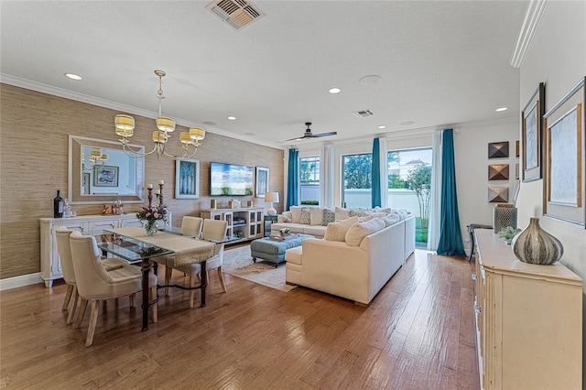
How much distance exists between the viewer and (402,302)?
3.01 meters

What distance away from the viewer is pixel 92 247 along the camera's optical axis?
2076 mm

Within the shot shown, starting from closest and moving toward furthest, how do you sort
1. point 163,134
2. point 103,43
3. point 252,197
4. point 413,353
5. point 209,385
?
point 209,385
point 413,353
point 103,43
point 163,134
point 252,197

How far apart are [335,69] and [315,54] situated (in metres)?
0.40

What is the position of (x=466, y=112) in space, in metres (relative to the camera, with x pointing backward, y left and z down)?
(-4.48, -3.13, -1.50)

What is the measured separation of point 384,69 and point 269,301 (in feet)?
10.0

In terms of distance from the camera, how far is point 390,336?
2.30 metres

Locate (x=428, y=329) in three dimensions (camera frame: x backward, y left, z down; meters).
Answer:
(-2.42, -1.32, 1.31)

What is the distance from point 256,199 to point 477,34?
5.75m

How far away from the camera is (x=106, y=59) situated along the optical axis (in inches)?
107

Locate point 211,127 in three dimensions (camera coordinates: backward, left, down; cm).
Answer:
(-567, 187, -154)

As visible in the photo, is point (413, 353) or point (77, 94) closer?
point (413, 353)

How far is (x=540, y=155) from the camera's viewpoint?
184 centimetres

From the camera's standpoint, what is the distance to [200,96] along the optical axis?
150 inches

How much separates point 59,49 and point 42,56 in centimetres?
34

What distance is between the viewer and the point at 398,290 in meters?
3.36

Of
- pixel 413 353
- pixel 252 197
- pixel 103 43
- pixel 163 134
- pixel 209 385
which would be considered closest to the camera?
pixel 209 385

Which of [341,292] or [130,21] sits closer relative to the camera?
[130,21]

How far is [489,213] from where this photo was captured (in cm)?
511

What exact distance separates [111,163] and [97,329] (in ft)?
9.15

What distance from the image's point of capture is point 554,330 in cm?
117

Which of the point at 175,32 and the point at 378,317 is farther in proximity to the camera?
the point at 378,317

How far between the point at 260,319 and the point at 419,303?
190 cm
